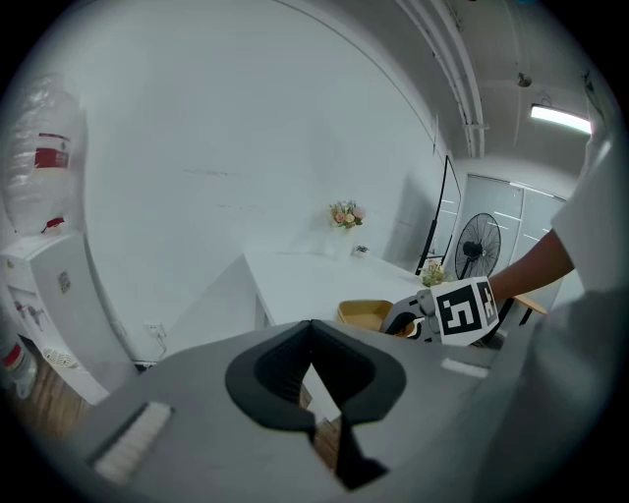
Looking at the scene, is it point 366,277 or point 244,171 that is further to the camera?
point 366,277

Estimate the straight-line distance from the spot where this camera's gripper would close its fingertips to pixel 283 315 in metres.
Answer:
0.23

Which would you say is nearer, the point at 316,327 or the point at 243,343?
the point at 243,343

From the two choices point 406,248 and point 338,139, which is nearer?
point 338,139

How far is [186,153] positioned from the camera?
1.203 feet

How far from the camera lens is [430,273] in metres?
0.64

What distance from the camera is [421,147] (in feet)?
3.66

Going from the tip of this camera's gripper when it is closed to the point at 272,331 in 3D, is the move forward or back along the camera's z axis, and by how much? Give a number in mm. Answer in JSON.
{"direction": "back", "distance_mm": 29}

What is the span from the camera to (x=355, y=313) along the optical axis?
335 mm

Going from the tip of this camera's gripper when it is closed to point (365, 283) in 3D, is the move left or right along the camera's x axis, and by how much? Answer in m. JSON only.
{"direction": "right", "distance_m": 0.205}

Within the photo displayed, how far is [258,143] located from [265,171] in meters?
0.11

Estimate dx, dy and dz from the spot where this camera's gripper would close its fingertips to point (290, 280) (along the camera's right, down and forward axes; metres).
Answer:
(-0.075, 0.050, 0.354)

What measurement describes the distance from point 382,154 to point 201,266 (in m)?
1.21

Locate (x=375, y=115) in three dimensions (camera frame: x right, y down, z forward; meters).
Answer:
(0.416, -0.859, 0.721)

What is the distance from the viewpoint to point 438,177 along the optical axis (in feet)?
5.11

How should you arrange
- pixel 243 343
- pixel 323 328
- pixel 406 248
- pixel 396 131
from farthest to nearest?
pixel 406 248 → pixel 396 131 → pixel 323 328 → pixel 243 343

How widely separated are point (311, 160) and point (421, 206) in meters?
1.46

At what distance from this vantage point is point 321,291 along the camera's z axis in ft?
1.44

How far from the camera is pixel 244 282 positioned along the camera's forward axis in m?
0.64

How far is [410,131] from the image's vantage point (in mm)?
954

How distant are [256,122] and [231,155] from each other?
16.6 centimetres

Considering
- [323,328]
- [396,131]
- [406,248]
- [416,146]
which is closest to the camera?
[323,328]

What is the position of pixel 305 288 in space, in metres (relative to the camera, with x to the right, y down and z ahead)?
(-0.019, 0.121, 0.436)

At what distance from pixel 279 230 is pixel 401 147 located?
116.0 centimetres

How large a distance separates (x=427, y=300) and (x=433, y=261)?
0.64m

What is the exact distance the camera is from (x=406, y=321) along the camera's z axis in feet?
0.76

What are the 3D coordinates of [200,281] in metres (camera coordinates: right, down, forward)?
(-0.461, 0.140, 0.529)
